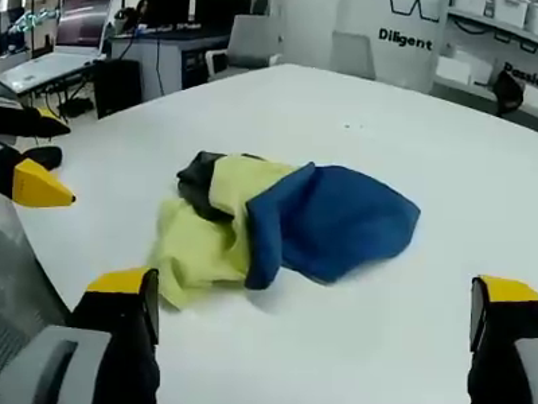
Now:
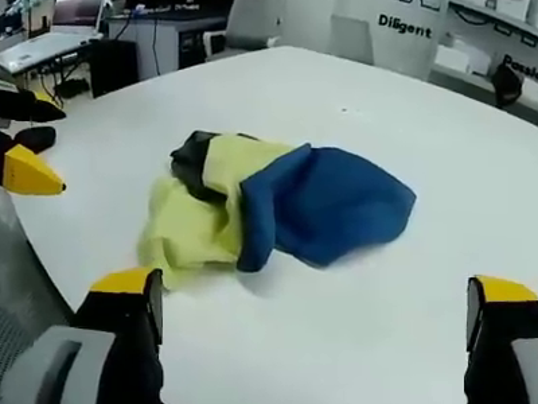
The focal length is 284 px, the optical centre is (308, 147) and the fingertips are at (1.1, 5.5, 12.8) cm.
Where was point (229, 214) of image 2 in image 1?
[236, 233]
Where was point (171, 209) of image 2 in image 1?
[178, 229]
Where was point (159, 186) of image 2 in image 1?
[166, 206]
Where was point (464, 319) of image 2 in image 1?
[468, 322]
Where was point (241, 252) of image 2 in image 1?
[249, 270]
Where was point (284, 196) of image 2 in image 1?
[290, 215]
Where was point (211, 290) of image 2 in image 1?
[220, 307]
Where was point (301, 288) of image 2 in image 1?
[308, 304]
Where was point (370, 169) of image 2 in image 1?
[374, 185]
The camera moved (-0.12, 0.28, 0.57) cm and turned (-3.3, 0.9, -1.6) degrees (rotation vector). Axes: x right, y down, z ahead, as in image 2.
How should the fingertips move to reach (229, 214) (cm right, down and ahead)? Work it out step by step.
Match in image 1: (236, 233)
Lens distortion: small
With the camera's turn undone = (236, 233) rotated by (3.3, -0.9, 1.6) degrees = (230, 214)
Parallax in x = 230 - 229 = 1 px, too small to triangulate
Estimated depth ~ 24.8 cm
Right of the camera ~ -7.2 cm
Down from the camera ~ 6.2 cm
Offset = (right, down, depth) - fingertips = (-7.2, 6.2, 24.8) - (1.1, 5.5, 12.8) = (-8.3, 0.7, 12.0) cm
Would closing now pinch that exact spot? no
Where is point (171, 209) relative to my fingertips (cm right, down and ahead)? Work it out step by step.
Match in image 1: (178, 229)
Lens distortion: too large to triangulate
Estimated depth ~ 24.3 cm
Right of the camera ~ -13.0 cm
Down from the camera ~ 5.9 cm
Offset = (right, down, depth) - fingertips = (-13.0, 5.9, 24.3) - (1.1, 5.5, 12.8) = (-14.1, 0.4, 11.5) cm
Would closing now pinch that exact spot? no
